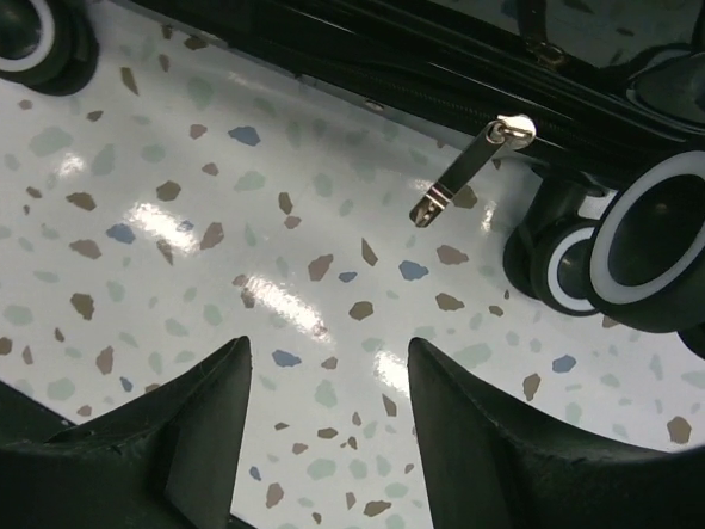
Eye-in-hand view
Q1. To get the black twin wheel near column 38, row 44 out of the picture by the longest sideways route, do I slide it right or left?
A1. right

Q2. If the large wheel near column 557, row 265 and the black twin wheel near column 38, row 44 were swept rightward together in the camera's view, which of the black twin wheel near column 38, row 44 or the large wheel near column 557, row 265 would be at the back, liable to be bumped from behind?
A2. the black twin wheel

